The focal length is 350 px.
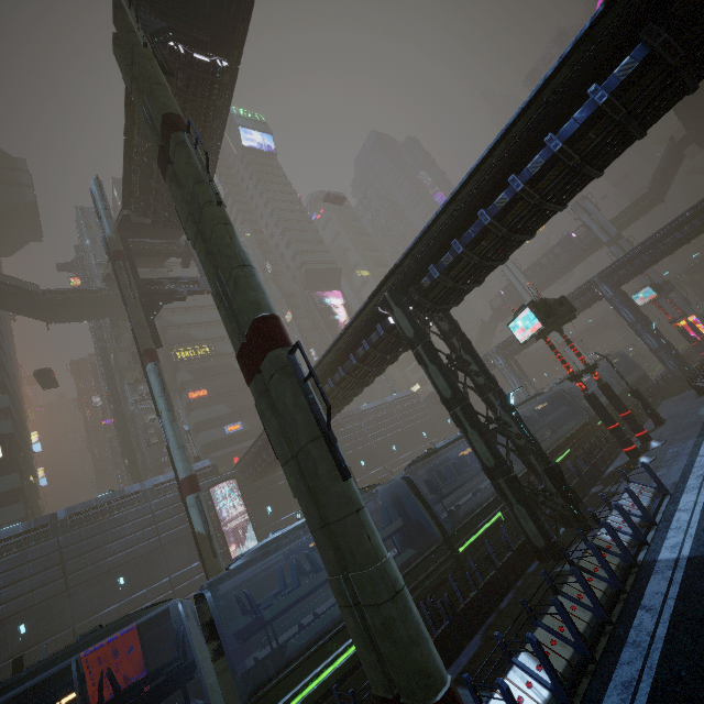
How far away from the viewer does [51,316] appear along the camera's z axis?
1638 inches

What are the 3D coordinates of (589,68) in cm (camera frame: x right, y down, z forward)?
(614, -734, 912)

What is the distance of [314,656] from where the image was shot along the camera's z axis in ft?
31.0

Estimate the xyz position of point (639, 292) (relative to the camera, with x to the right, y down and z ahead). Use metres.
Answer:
(31.77, -6.62, 38.88)

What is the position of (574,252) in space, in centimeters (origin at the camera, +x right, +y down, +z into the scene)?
(3601, -1609, 5691)

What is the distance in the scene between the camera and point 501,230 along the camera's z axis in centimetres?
1198

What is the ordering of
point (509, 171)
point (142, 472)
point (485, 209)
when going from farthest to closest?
point (142, 472)
point (485, 209)
point (509, 171)

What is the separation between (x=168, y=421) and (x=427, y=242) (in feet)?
60.6

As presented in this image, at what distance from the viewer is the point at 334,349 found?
19.5 metres

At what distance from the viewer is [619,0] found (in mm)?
8414

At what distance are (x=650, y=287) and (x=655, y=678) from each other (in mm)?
42940

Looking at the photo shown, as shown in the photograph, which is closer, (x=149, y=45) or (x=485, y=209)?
(x=485, y=209)

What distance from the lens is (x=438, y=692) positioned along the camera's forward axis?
21.9 feet

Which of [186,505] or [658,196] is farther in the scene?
[658,196]

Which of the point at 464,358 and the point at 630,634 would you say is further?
the point at 464,358

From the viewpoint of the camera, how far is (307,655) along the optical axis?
368 inches

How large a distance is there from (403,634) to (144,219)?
30.0 meters

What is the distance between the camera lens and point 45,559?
81.8 feet

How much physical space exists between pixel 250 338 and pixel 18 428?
48194 mm

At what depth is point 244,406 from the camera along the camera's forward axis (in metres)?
48.8

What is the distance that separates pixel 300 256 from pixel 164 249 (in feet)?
128

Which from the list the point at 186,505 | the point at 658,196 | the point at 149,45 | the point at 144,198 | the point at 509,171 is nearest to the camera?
the point at 509,171

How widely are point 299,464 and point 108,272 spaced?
137ft
